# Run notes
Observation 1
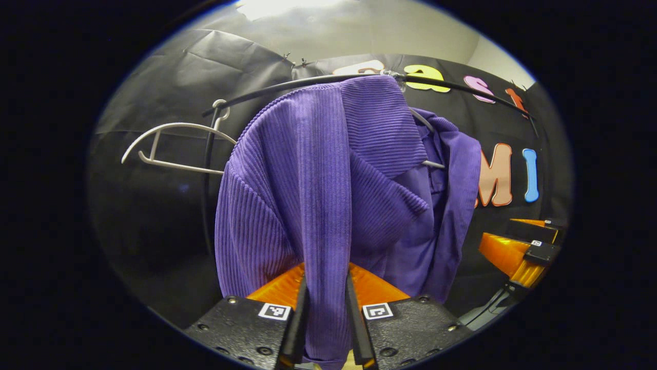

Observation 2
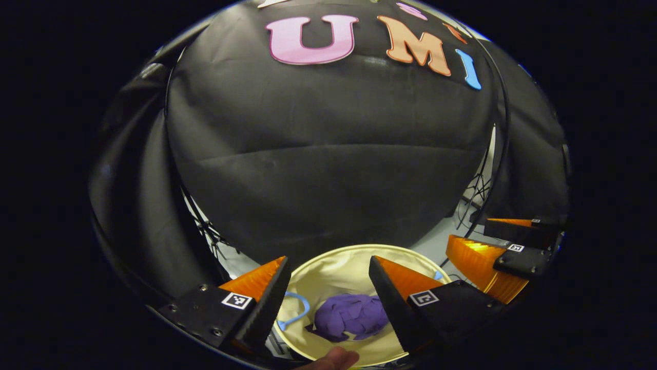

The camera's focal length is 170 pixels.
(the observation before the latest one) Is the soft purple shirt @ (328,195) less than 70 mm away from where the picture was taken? no
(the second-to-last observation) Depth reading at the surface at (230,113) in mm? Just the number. 423
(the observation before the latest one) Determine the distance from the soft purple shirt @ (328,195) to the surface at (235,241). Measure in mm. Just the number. 82
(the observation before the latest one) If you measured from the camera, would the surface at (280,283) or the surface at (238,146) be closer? surface at (280,283)
